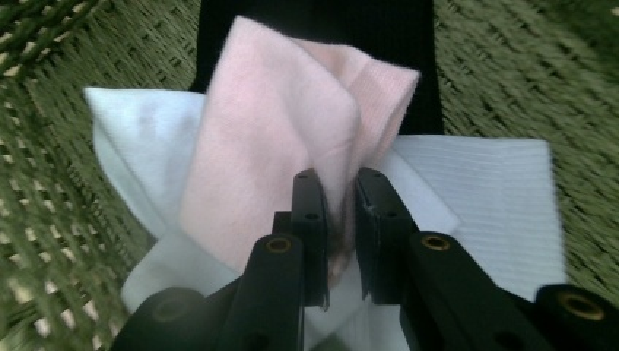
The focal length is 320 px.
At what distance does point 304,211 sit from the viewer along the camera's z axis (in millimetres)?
82

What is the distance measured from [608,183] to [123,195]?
219 mm

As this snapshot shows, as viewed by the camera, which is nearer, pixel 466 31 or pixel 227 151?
pixel 227 151

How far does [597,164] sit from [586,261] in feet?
0.138

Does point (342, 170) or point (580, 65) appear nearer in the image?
point (342, 170)

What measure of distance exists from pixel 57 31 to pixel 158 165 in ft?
0.371

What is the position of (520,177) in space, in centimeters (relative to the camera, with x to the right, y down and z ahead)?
(8.7, 0.1, 12.9)

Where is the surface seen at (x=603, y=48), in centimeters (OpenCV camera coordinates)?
(13.0, -5.5, 13.9)

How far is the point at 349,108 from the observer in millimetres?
95

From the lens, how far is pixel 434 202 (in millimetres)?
118

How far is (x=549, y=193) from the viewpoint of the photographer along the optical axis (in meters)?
0.126

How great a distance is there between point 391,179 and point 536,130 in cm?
8.5

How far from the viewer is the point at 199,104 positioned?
0.456 feet

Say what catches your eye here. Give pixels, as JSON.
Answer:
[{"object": "pink sock", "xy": [292, 139]}]

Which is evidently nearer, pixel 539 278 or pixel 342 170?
pixel 342 170

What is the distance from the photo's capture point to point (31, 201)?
0.143 meters

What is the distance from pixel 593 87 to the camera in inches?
5.47

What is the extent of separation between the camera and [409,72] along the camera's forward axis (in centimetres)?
11.0
